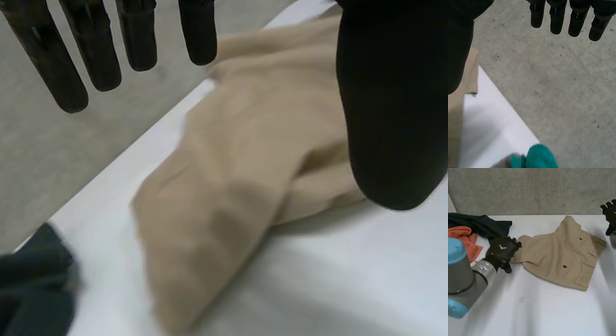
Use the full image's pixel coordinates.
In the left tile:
The distance between the lens and point x=57, y=3 is 23.2 in.
The distance between the lens and point x=283, y=249 is 9.4 in.
Point x=179, y=331 appears at a camera distance of 8.9 in.
The range from the camera to point x=14, y=238 is 22.5 in.
The estimated depth of point x=223, y=302 from the camera is 9.0 in.
